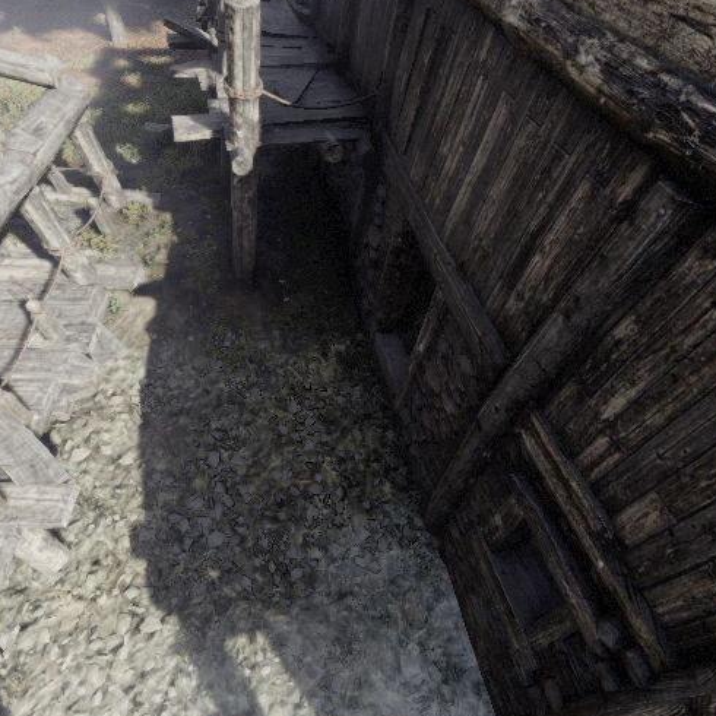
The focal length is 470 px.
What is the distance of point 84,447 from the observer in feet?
23.9

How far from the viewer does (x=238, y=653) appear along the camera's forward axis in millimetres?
6327

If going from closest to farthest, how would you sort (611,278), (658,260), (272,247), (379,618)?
(658,260) < (611,278) < (379,618) < (272,247)

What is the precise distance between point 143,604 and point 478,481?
488 cm

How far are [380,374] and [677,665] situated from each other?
17.8 feet

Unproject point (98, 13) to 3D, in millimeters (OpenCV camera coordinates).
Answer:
(-10415, -13812, 17797)

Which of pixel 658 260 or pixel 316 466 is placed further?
pixel 316 466

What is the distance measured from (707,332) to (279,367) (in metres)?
6.81

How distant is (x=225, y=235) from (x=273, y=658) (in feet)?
23.7

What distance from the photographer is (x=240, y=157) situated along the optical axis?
21.6 feet

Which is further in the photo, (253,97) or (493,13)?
(253,97)

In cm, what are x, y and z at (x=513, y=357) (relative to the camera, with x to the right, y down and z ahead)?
(147, -2, 453)

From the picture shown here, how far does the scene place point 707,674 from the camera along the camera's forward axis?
9.78 feet

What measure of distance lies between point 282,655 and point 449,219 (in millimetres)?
6029

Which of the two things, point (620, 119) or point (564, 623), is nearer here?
point (620, 119)

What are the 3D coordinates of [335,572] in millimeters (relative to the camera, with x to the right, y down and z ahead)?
(-349, 3140, 7011)

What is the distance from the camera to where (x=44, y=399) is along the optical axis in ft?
21.0

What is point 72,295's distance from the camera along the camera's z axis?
774 cm

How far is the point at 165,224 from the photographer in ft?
29.8

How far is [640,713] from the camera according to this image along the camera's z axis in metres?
3.45

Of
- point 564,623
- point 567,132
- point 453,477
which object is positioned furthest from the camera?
point 453,477

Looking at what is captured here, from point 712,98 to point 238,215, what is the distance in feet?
21.3

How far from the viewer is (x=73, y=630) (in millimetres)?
6218
